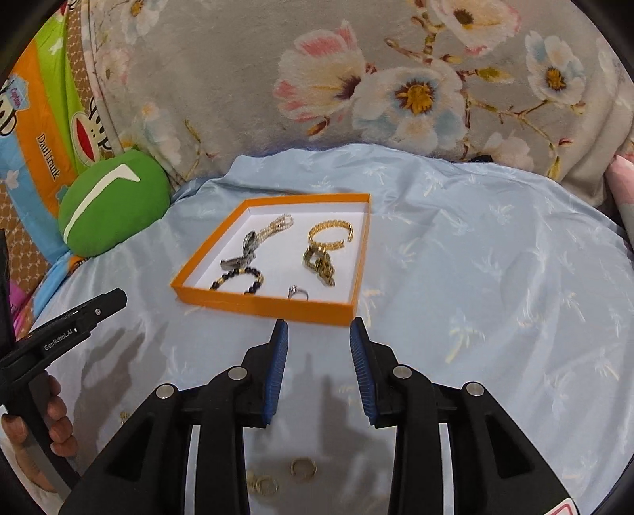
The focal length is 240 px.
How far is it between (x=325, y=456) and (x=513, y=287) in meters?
0.235

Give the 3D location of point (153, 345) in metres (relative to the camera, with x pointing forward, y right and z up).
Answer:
(0.213, -0.180, -0.086)

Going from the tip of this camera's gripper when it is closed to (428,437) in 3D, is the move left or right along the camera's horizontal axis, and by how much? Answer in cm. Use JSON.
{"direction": "right", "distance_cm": 2.7}

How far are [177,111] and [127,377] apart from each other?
20.91 inches

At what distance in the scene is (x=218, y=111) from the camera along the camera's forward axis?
409 mm

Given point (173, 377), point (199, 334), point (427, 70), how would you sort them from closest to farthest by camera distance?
point (173, 377) → point (199, 334) → point (427, 70)

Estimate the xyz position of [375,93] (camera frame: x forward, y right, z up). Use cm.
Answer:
(34.4, 10.0, 30.4)

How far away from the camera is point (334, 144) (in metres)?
0.445

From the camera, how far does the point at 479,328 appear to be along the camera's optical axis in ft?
0.588

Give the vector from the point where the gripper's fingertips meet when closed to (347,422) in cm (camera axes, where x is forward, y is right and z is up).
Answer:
(1.6, 1.9, -7.1)

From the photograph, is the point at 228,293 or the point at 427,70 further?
the point at 427,70

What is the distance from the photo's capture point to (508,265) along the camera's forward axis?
8.58 inches

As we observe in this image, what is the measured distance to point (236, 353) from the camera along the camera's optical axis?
0.661 feet

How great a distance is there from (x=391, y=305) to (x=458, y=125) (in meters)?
0.381

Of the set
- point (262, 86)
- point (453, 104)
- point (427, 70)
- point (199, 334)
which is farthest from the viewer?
point (262, 86)

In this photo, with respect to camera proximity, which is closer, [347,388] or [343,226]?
[347,388]

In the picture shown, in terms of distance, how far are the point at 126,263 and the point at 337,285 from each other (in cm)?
39.5

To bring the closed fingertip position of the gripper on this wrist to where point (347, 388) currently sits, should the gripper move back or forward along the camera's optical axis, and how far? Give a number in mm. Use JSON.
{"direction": "forward", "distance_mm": 37}

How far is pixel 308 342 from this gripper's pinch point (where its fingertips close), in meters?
0.080

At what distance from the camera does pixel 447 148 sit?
395mm

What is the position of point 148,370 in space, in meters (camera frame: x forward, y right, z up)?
(0.188, -0.172, -0.105)

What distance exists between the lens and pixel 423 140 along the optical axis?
393 millimetres

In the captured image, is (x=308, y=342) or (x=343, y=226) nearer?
(x=308, y=342)

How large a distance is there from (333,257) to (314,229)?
0.059 metres

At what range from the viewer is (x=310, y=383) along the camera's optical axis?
17.3cm

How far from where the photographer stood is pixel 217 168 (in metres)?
0.522

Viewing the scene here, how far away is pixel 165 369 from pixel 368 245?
266 mm
